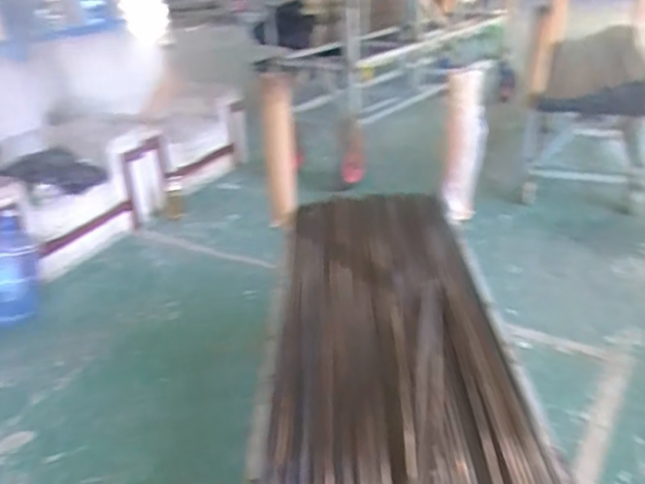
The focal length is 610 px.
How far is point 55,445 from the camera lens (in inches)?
71.92

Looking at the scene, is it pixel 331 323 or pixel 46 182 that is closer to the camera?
pixel 331 323

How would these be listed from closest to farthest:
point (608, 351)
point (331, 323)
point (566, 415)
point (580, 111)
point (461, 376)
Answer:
point (461, 376) < point (331, 323) < point (566, 415) < point (608, 351) < point (580, 111)

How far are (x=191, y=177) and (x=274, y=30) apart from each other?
0.778 metres

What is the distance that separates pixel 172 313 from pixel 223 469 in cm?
73.8

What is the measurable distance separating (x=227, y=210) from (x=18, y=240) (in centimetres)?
88.5

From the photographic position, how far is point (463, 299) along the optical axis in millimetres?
1443

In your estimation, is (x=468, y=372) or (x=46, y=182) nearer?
(x=468, y=372)

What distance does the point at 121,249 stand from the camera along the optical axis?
8.372ft

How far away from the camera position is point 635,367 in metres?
2.062

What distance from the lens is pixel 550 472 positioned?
1.021 m

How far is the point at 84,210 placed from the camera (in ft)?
8.430

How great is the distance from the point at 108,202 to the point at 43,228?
0.289 meters

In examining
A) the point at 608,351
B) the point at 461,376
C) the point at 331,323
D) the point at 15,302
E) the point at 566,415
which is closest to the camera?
the point at 461,376

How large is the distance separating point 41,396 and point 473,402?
1.535 metres

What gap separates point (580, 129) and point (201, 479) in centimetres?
212.1

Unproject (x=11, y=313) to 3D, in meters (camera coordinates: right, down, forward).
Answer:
(-1.225, 0.279, 2.390)

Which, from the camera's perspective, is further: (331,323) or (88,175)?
(88,175)

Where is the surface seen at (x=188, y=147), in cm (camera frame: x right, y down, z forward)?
(-59.4, -42.0, 269.1)

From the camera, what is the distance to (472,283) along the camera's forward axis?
4.871ft

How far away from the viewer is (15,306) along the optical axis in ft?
7.814

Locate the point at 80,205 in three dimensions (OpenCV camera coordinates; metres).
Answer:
(-1.027, -0.155, 2.576)

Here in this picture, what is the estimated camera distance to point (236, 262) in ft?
7.805
